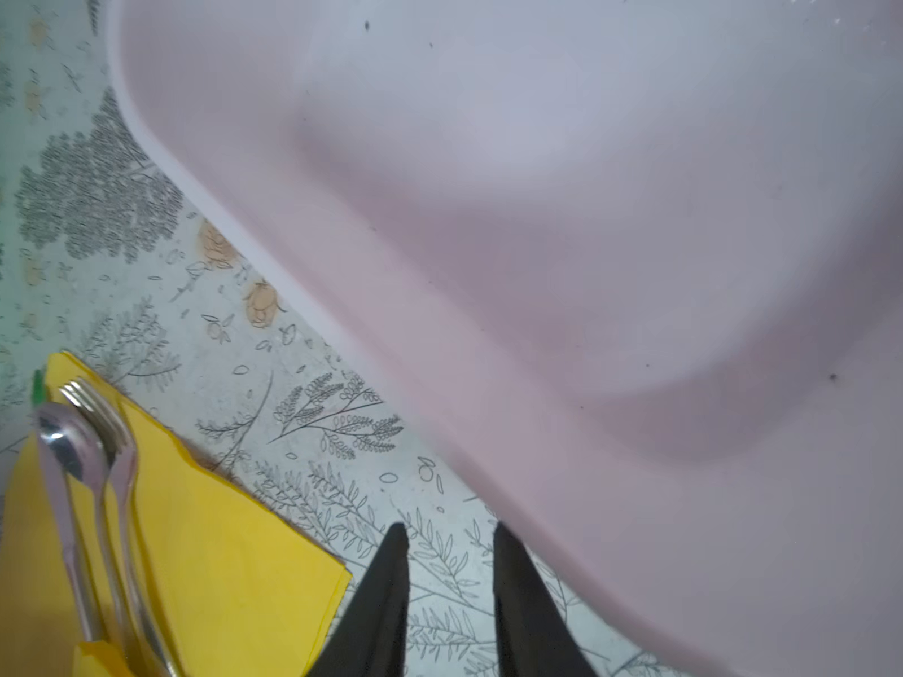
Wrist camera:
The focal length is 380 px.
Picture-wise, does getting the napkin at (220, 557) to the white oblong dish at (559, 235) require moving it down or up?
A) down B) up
B
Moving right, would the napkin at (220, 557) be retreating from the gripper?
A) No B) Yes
A
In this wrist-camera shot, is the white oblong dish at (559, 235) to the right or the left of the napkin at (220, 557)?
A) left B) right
B
